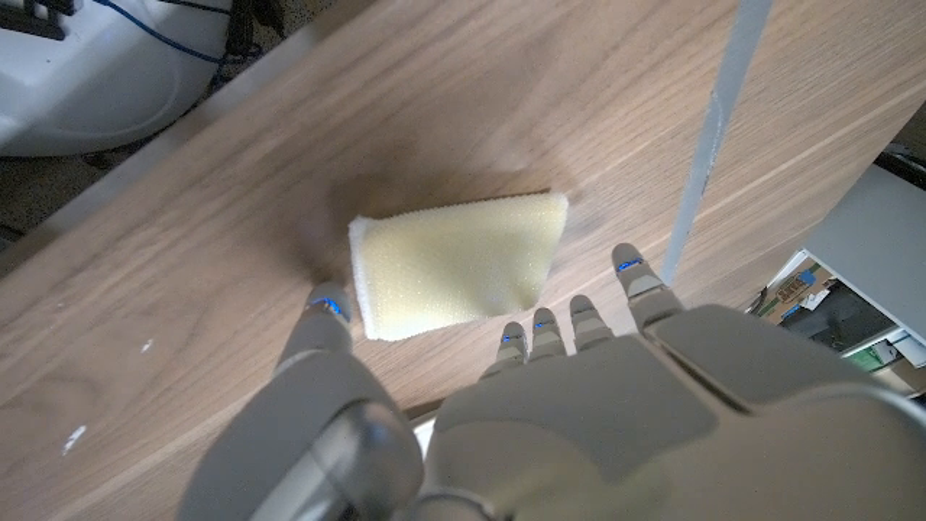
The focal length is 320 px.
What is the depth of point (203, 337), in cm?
15.1
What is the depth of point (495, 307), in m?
0.193
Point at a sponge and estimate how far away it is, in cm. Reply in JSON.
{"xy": [452, 261], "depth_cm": 15.7}
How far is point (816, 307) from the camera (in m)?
1.402
